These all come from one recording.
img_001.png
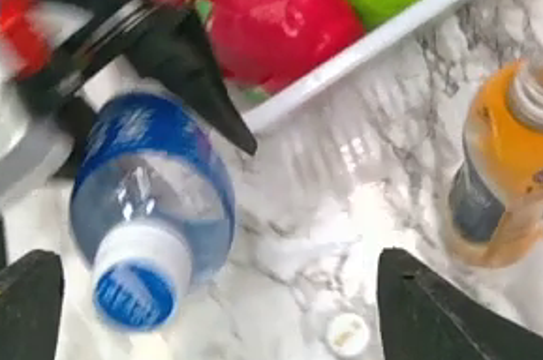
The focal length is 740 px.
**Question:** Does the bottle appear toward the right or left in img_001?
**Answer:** Right.

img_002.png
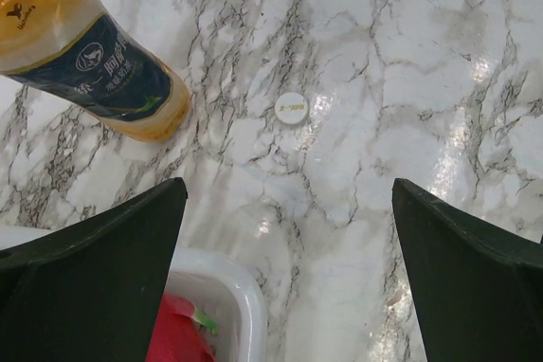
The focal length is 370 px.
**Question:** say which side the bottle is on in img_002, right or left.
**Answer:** Left.

